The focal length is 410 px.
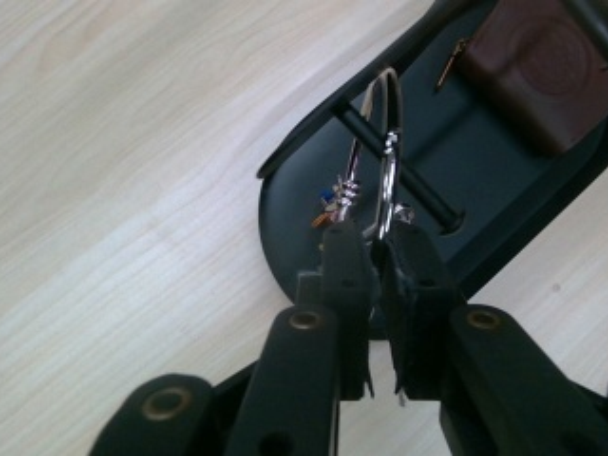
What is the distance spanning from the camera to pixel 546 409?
0.05 m

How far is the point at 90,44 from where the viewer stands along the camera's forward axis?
27.3 cm

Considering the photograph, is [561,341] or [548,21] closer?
[548,21]

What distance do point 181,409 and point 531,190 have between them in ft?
0.98

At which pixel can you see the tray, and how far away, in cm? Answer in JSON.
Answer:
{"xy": [500, 162], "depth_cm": 28.6}

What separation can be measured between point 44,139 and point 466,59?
278 millimetres

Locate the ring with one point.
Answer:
(388, 133)

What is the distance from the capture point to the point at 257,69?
0.28m

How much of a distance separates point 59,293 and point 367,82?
238 mm

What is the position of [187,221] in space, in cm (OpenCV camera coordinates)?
(-7.5, -0.4, 27.2)

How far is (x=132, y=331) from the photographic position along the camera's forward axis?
10.51 inches

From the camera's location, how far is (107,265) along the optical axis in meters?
0.27

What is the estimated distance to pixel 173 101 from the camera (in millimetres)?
275

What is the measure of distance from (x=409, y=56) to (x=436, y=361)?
248mm

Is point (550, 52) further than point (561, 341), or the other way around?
point (561, 341)

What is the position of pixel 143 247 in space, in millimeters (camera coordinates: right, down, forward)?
(-102, 13, 269)

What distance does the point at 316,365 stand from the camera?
0.201ft

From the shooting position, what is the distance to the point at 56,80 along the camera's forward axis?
0.27 meters
